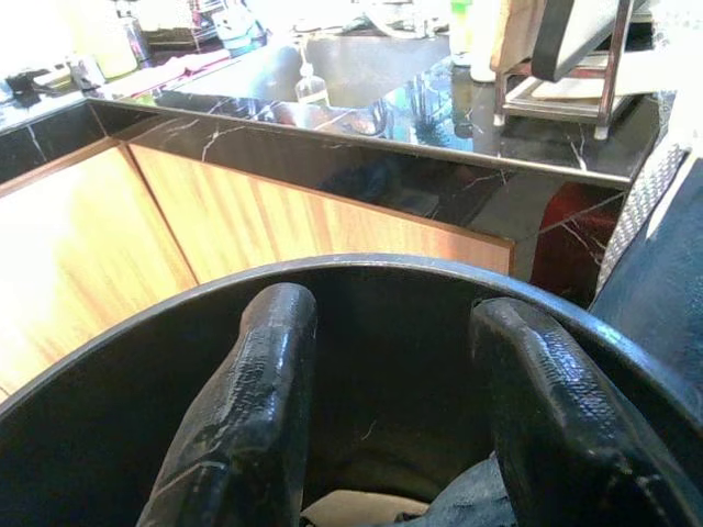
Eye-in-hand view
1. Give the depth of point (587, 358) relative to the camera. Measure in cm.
7.0
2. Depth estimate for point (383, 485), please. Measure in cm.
28.6
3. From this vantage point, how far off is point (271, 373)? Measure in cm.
6.5
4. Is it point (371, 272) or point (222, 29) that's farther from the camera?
point (222, 29)
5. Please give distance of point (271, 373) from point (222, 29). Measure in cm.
125.1
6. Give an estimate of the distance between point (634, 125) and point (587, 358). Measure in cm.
43.4
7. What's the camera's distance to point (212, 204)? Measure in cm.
92.8
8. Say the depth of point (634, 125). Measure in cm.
41.4
